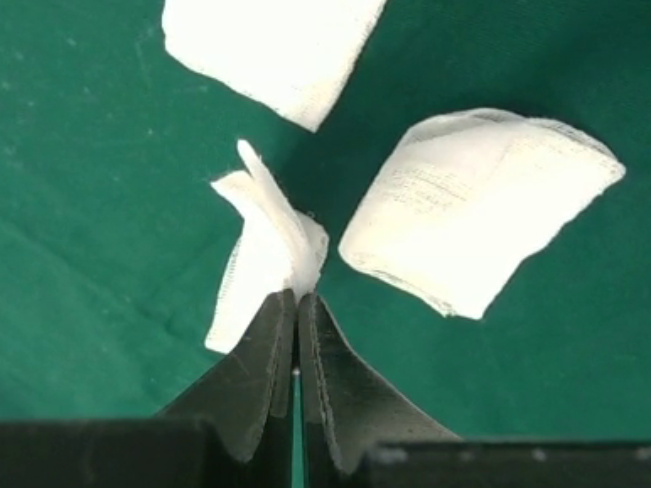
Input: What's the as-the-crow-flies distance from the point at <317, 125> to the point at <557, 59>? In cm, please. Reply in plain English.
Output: The point at <317, 125> and the point at <557, 59> are 6.3cm apart.
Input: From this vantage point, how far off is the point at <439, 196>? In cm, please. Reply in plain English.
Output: From the viewpoint of this photo, the point at <439, 196> is 17.7cm away.
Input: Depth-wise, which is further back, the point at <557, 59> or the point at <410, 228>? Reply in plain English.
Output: Of the point at <557, 59> and the point at <410, 228>, the more remote from the camera is the point at <410, 228>.
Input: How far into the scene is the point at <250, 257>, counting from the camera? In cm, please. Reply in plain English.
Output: The point at <250, 257> sits 15.4cm from the camera.
